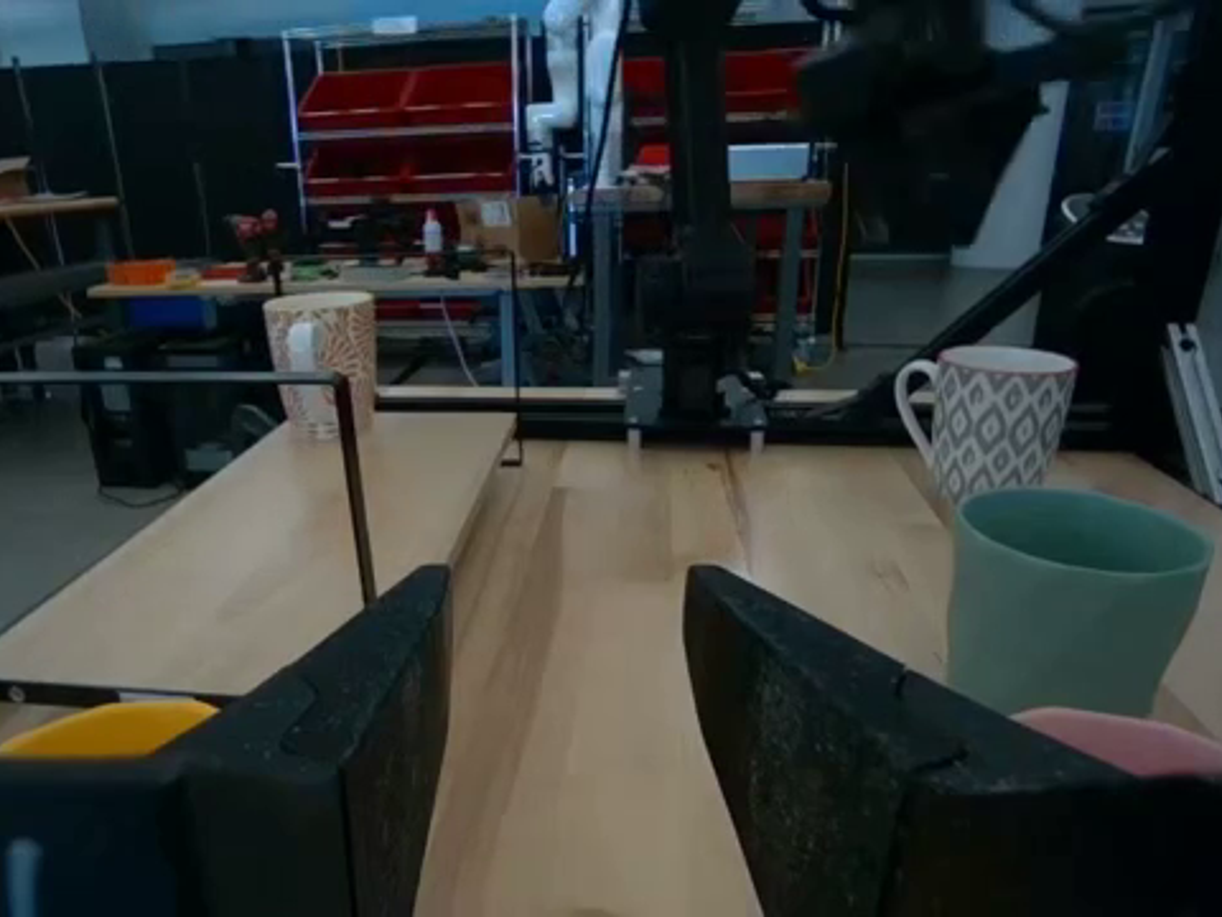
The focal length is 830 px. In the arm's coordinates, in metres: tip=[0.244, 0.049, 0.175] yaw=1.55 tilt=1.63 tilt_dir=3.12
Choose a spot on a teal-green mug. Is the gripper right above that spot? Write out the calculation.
Teal-green mug: at (1070, 648)
Where the gripper would land: below the image
Offset right in the image ≈ 0.204 m
Offset up in the image ≈ 0.185 m
Image right, in the arm's axes = (cos(yaw), sin(yaw)) = (cos(1.55), sin(1.55)) = (0.021, 1.000)
Image up, in the arm's axes = (-sin(yaw), cos(yaw)) = (-1.000, 0.021)
Move = offset right * image right + offset up * image up = 0.204 * (0.021, 1.000) + 0.185 * (-1.000, 0.021) = (-0.181, 0.208) m
Target = tip + move = (0.244, 0.049) + (-0.181, 0.208) = (0.063, 0.257) m
Distance to move = sqrt((-0.181)^2 + 0.208^2) = 0.276 m
Lined up (within 0.02 m)? 0.276 >= 0.02, so no
